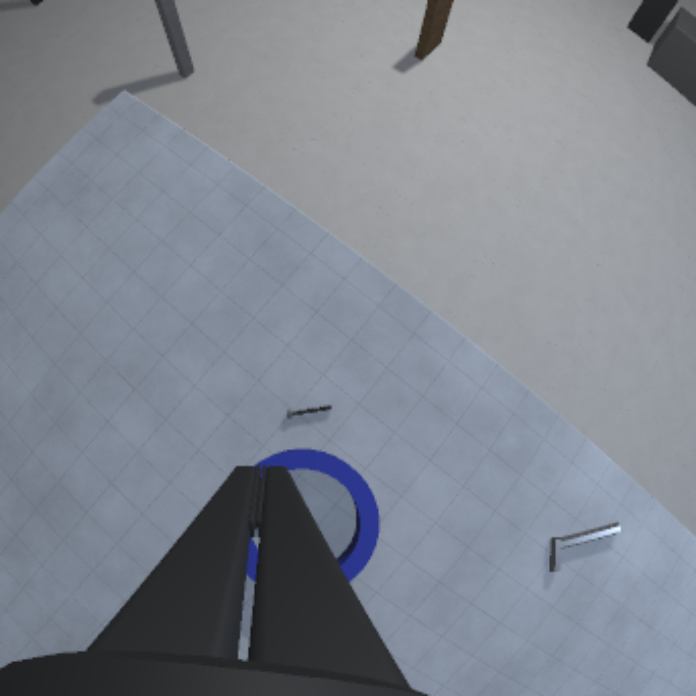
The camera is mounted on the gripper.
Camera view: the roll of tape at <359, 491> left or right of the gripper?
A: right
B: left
A
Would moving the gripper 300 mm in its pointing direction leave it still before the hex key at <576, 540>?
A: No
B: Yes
A
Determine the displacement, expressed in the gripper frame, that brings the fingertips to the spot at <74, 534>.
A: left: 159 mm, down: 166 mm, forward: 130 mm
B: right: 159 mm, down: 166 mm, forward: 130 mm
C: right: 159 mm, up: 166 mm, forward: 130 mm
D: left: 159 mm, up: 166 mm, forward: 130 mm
A
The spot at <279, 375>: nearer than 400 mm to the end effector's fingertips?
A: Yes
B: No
A
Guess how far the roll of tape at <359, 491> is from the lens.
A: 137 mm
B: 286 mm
B
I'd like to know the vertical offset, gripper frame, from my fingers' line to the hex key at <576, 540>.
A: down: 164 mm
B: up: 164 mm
A
